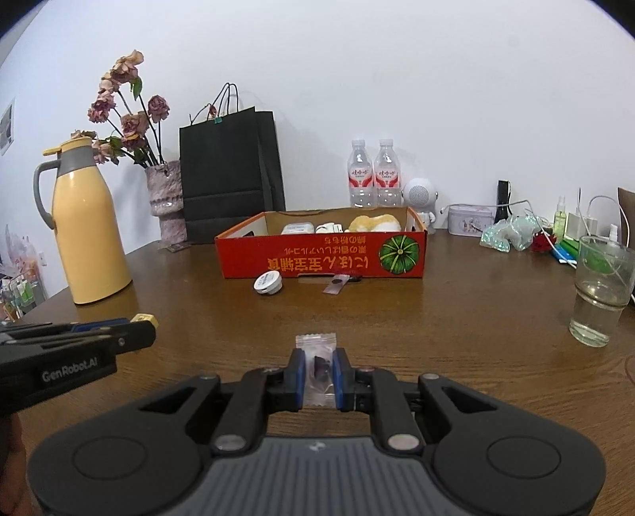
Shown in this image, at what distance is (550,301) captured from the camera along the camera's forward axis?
0.313 metres

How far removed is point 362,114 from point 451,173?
0.860 ft

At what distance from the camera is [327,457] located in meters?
0.052

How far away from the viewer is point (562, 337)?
0.243 meters

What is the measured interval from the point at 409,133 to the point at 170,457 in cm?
74.5

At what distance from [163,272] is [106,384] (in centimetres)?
35.6

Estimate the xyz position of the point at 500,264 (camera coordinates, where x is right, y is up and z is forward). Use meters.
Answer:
(0.314, 0.037, 0.445)

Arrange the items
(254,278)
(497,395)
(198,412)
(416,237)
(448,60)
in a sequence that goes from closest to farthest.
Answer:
1. (198,412)
2. (497,395)
3. (416,237)
4. (254,278)
5. (448,60)

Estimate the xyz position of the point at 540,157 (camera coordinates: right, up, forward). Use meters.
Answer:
(0.566, 0.330, 0.550)

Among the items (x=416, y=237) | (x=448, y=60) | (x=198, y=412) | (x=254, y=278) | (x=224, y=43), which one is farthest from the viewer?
(x=224, y=43)

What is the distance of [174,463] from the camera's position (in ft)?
0.148

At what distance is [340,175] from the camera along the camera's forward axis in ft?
2.318

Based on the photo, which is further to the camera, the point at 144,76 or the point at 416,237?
the point at 144,76

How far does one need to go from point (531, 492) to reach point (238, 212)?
0.715 metres

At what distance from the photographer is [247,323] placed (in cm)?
33.9

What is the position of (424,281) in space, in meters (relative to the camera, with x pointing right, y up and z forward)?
(0.150, 0.006, 0.407)

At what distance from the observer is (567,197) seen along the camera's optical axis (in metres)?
0.564

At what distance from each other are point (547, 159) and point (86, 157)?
1.031 metres

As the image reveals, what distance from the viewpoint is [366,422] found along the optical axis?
19.5 cm

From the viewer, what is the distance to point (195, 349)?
293 millimetres

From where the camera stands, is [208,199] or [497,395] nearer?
[497,395]

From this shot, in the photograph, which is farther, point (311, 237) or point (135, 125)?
point (135, 125)

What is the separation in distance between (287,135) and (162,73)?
0.508 metres
